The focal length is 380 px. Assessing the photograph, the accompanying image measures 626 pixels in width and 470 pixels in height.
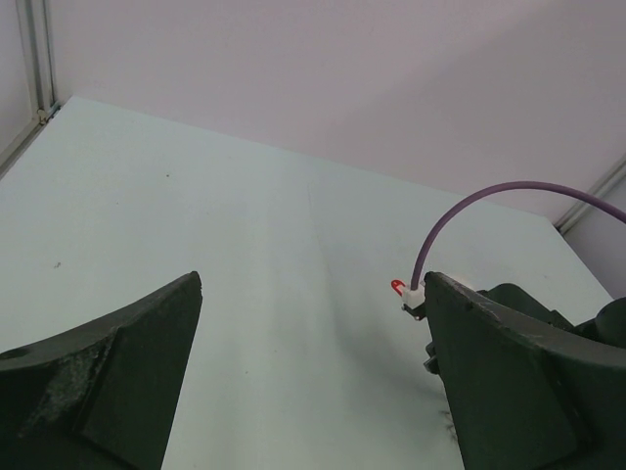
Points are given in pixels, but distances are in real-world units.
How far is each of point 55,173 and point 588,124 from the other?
99.3 centimetres

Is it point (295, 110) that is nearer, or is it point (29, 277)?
point (29, 277)

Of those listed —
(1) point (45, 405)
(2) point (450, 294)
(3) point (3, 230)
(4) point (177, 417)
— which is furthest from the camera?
(3) point (3, 230)

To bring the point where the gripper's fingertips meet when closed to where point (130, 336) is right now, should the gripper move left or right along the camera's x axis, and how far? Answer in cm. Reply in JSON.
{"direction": "left", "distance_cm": 4.4}

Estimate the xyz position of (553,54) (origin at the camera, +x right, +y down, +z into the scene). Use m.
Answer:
(0.434, -0.337, 0.694)

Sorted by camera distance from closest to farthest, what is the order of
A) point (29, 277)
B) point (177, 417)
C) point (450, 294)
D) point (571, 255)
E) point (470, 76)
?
point (450, 294) < point (177, 417) < point (29, 277) < point (470, 76) < point (571, 255)

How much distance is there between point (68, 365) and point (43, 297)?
0.40 meters

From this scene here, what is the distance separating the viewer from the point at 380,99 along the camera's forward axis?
0.72 meters

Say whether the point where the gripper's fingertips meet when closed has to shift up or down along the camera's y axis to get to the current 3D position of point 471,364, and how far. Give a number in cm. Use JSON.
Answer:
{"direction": "down", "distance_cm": 1.8}

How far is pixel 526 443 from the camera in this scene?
0.08 m

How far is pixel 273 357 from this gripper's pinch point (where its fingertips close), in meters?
0.31

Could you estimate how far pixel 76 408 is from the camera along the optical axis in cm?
7.3

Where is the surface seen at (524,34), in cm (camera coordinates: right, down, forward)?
(36.6, -35.7, 66.5)

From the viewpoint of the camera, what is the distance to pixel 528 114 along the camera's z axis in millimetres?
776

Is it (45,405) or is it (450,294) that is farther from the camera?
(450,294)

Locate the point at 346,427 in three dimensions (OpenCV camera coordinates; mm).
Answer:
(32, 201, 403)

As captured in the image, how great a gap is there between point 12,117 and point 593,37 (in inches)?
38.64

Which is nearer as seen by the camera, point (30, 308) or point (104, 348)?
point (104, 348)

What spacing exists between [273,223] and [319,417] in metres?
0.30

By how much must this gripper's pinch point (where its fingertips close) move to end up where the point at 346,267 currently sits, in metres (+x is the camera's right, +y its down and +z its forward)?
(0.048, 0.028, 0.435)

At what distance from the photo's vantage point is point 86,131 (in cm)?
60.0

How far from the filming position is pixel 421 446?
41.4 centimetres

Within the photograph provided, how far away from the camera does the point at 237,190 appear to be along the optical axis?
627 millimetres

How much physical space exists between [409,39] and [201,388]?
62.3 centimetres

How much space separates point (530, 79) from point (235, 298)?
68.1cm

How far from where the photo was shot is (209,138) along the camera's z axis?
27.87 inches

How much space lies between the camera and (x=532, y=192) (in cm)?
92.9
